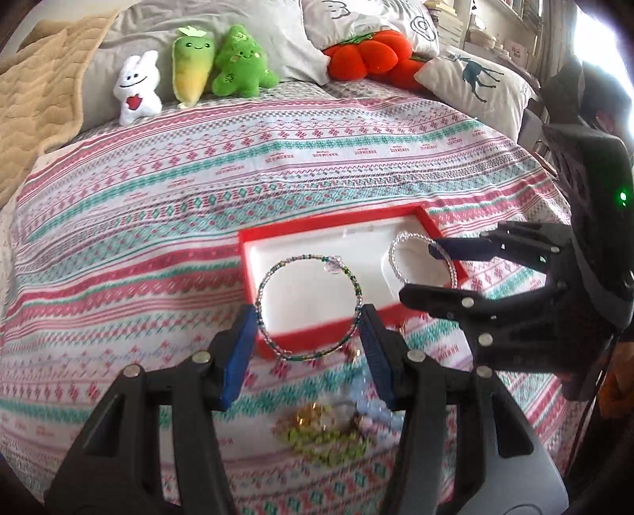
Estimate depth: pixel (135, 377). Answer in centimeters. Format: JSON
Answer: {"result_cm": 5.9}
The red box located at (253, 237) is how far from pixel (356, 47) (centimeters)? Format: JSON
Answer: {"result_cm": 76.5}
